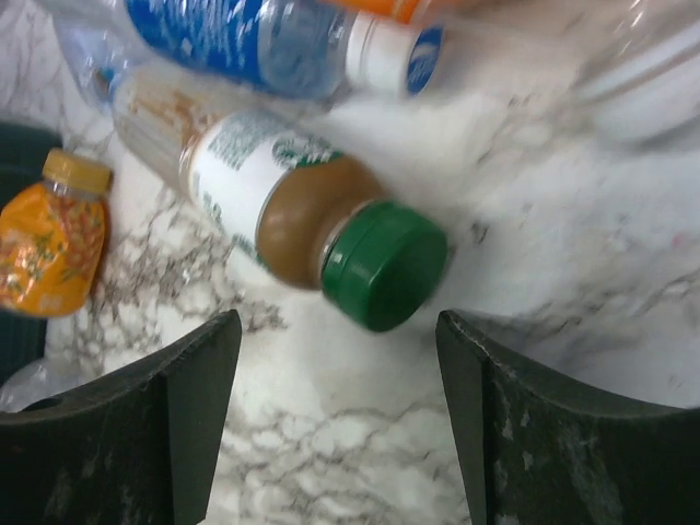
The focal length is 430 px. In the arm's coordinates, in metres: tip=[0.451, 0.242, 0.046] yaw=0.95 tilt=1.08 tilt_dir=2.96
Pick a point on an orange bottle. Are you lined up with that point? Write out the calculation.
Orange bottle: at (51, 224)
Going straight down, the gripper lands at: (382, 317)
Error right in the picture: about -0.246 m
Error up in the picture: about 0.059 m
Picture right, in the arm's axes = (cos(yaw), sin(yaw)) = (cos(0.95), sin(0.95)) = (0.582, 0.813)
Picture up, in the arm's axes = (-sin(yaw), cos(yaw)) = (-0.813, 0.582)
Move = error right * picture right + error up * picture up = -0.246 * (0.582, 0.813) + 0.059 * (-0.813, 0.582) = (-0.191, -0.166) m
New position = tip + move = (0.451, 0.242) + (-0.191, -0.166) = (0.260, 0.076) m
Distance to move = sqrt((-0.191)^2 + (-0.166)^2) = 0.253 m
Lined up (within 0.02 m)? 0.253 >= 0.02, so no
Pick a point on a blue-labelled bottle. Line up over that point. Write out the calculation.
Blue-labelled bottle: at (304, 49)
Going straight down, the gripper lands at: (382, 317)
Error right in the picture: about 0.001 m
Error up in the picture: about 0.092 m
Picture right, in the arm's axes = (cos(yaw), sin(yaw)) = (cos(0.95), sin(0.95)) = (0.582, 0.813)
Picture up, in the arm's axes = (-sin(yaw), cos(yaw)) = (-0.813, 0.582)
Move = error right * picture right + error up * picture up = 0.001 * (0.582, 0.813) + 0.092 * (-0.813, 0.582) = (-0.074, 0.054) m
New position = tip + move = (0.451, 0.242) + (-0.074, 0.054) = (0.377, 0.296) m
Distance to move = sqrt((-0.074)^2 + 0.054^2) = 0.092 m
Already lined up (within 0.02 m)? 0.092 >= 0.02, so no
